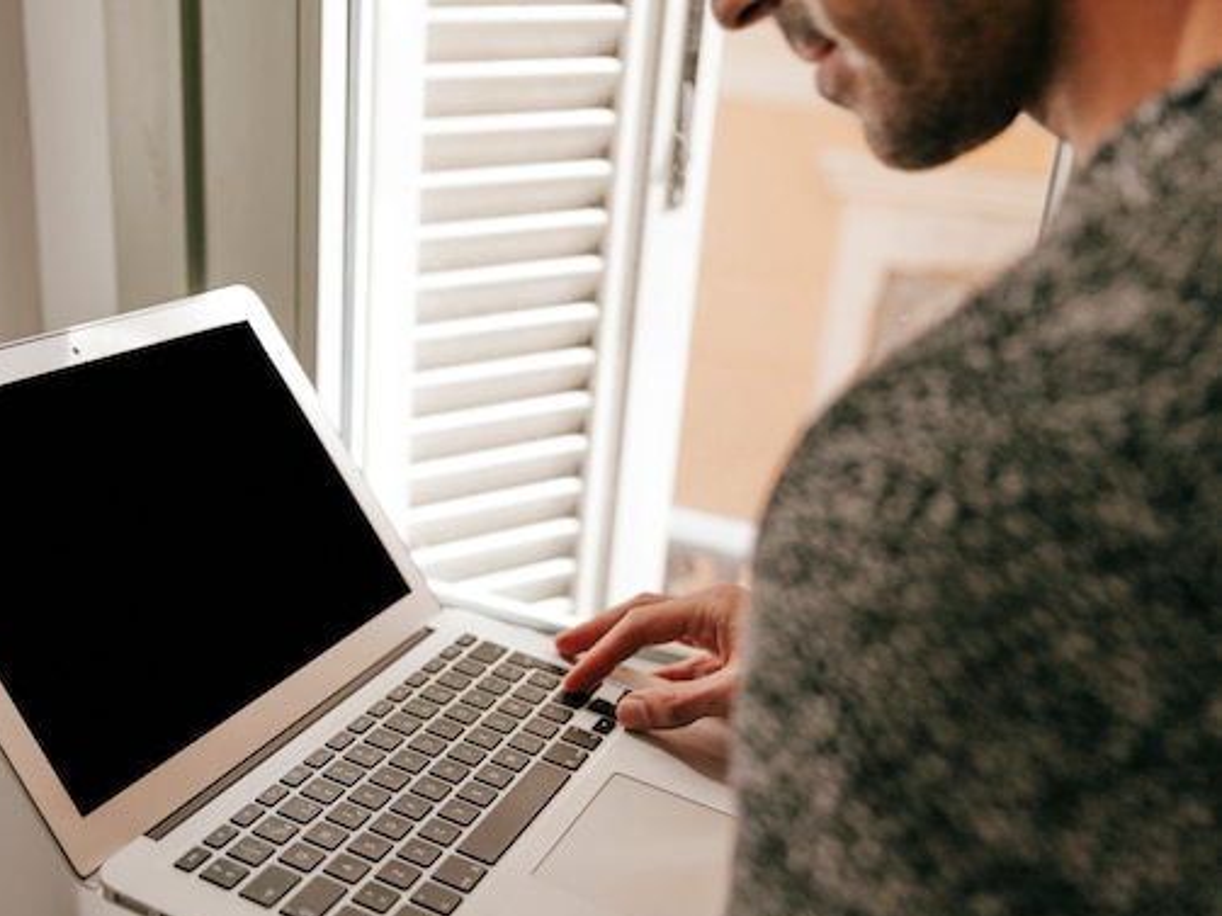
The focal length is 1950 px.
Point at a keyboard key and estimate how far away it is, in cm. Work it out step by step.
Position in the image: (513, 812)
Endpoints: (472, 856), (557, 769)
Span in pixels = √((557 − 472)² + (856 − 769)²) = 122 px
Physical span ≈ 5.3 cm
Depth = focal length × physical span / span in pixels = 1950 × 5.3 / 122 = 84.7 cm
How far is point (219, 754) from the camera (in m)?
0.87
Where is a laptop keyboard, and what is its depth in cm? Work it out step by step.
Position in the image: (409, 800)
Endpoints: (249, 902), (608, 703)
Span in pixels = √((608 − 249)² + (902 − 703)²) = 410 px
Physical span ≈ 18.1 cm
Depth = focal length × physical span / span in pixels = 1950 × 18.1 / 410 = 86.1 cm
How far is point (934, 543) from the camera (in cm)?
53.4
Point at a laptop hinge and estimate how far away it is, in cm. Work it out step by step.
Position in the image: (283, 739)
Endpoints: (149, 837), (431, 628)
Span in pixels = √((431 − 149)² + (837 − 628)²) = 351 px
Physical span ≈ 15.1 cm
Depth = focal length × physical span / span in pixels = 1950 × 15.1 / 351 = 83.9 cm
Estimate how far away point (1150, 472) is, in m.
0.52
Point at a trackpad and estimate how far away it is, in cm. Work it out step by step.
Position in the image: (647, 856)
Endpoints: (562, 837), (727, 878)
Span in pixels = √((727 − 562)² + (878 − 837)²) = 170 px
Physical span ≈ 7.3 cm
Depth = focal length × physical span / span in pixels = 1950 × 7.3 / 170 = 83.7 cm
